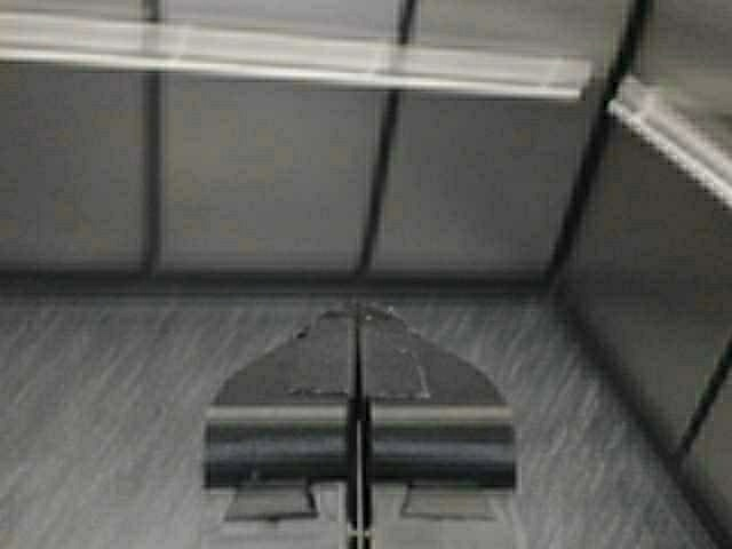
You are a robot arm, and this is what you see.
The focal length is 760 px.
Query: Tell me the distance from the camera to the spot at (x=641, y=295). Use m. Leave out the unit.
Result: 1.37
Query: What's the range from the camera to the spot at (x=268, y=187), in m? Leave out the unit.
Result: 1.43
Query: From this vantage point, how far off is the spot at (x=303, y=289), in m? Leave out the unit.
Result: 1.57
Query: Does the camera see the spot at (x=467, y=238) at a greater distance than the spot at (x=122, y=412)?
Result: Yep.
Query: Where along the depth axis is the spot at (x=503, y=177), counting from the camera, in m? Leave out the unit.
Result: 1.51
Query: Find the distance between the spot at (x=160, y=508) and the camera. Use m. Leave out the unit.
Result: 1.11
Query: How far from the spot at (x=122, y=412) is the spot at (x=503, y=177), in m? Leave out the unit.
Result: 0.84
